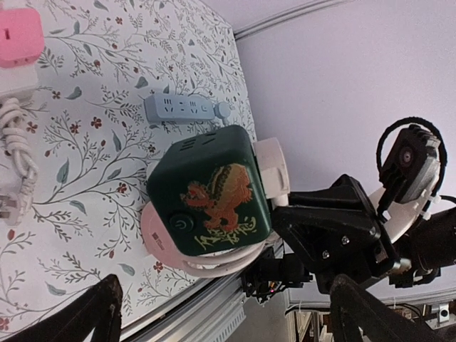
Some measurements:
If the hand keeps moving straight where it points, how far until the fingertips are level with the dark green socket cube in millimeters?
Approximately 36 mm
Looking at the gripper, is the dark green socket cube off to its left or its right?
Left
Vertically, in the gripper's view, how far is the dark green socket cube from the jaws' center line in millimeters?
Up 31 mm
